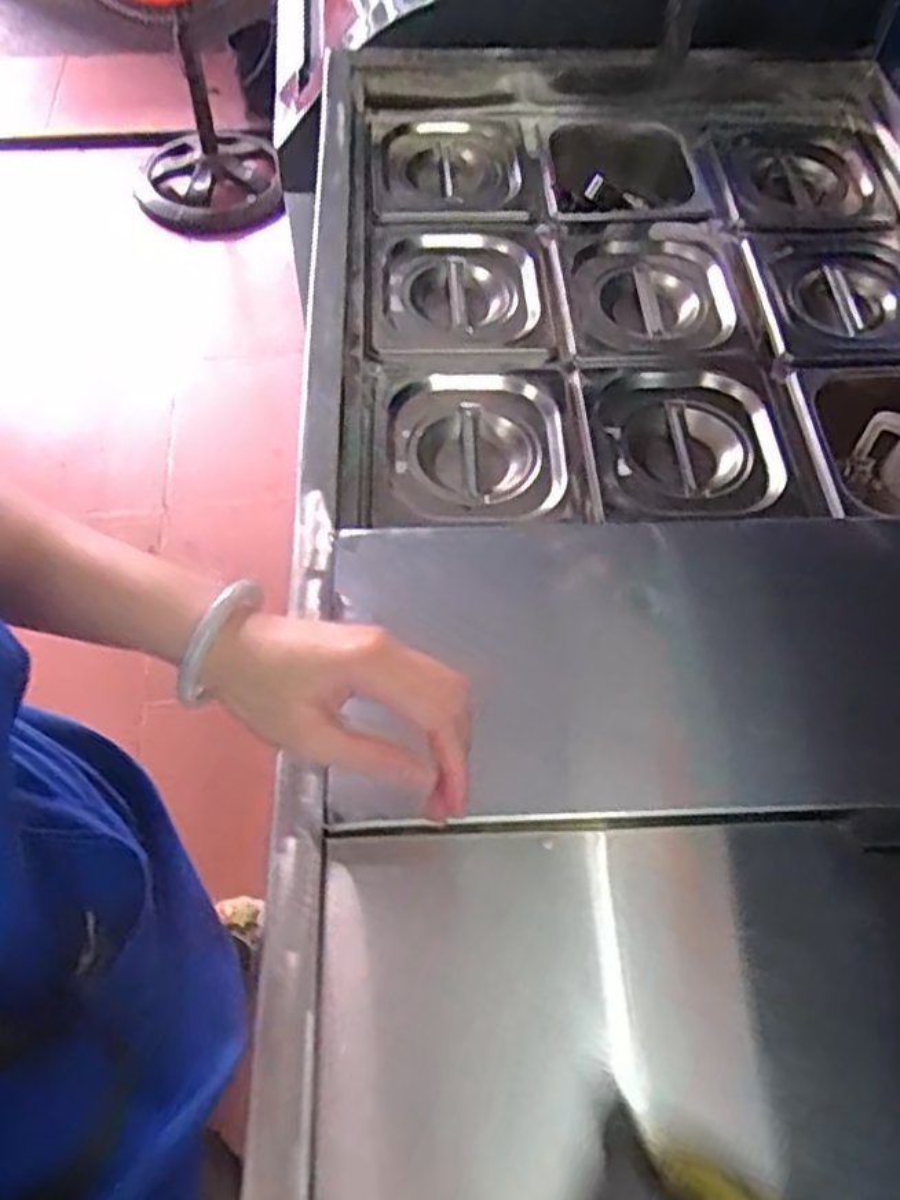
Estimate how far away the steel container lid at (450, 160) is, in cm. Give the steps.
Endpoints: (372, 167), (524, 168)
True span ≈ 14.9 cm
Apparent span = √((524 − 372)² + (168 − 167)²) = 152 px
Focal length ≈ 900 px
Distance from the camera = focal length × true span ÷ apparent span = 900 × 14.9 ÷ 152 = 88.2 cm
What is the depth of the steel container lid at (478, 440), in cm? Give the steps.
Endpoints: (388, 447), (566, 447)
True span ≈ 13.6 cm
Apparent span = 566 − 388 = 178 px
Distance from the camera = focal length × true span ÷ apparent span = 900 × 13.6 ÷ 178 = 68.8 cm
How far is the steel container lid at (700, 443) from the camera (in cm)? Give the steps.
Endpoints: (594, 443), (779, 443)
True span ≈ 14.4 cm
Apparent span = 779 − 594 = 185 px
Distance from the camera = focal length × true span ÷ apparent span = 900 × 14.4 ÷ 185 = 70.1 cm
